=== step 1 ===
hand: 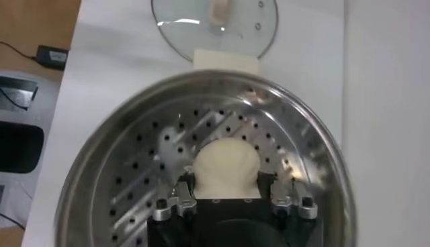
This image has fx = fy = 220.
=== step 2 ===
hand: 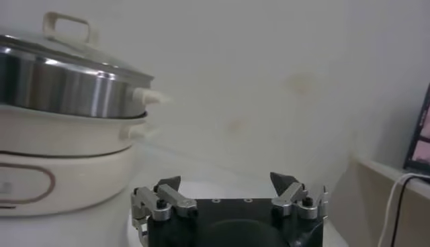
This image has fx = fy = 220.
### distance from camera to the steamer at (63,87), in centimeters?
I'd estimate 26.1 centimetres.

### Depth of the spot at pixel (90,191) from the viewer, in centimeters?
It's 33.0 centimetres away.

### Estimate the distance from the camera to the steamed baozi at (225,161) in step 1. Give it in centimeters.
I'd estimate 22.1 centimetres.

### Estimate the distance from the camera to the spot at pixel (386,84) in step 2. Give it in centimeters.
It's roughly 66.4 centimetres from the lens.

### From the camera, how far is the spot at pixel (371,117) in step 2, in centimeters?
Looks like 68.0 centimetres.

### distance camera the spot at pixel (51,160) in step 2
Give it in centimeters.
The camera is 27.9 centimetres from the spot at pixel (51,160) in step 2.

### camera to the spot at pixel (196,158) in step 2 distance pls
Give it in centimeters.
The spot at pixel (196,158) in step 2 sits about 72.0 centimetres away.

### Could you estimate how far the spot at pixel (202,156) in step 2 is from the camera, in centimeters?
Somewhere near 72.1 centimetres.

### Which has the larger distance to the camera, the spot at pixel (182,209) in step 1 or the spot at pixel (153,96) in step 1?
The spot at pixel (153,96) in step 1, by depth.

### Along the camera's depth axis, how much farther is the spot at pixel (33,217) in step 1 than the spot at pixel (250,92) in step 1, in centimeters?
The spot at pixel (33,217) in step 1 is farther by 8.7 centimetres.

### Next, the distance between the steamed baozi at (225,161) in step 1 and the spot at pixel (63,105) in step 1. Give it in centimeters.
About 33.6 centimetres apart.

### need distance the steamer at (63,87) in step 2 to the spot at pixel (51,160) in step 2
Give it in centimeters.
approx 9.5 centimetres

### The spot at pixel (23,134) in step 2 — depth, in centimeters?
25.7 centimetres.

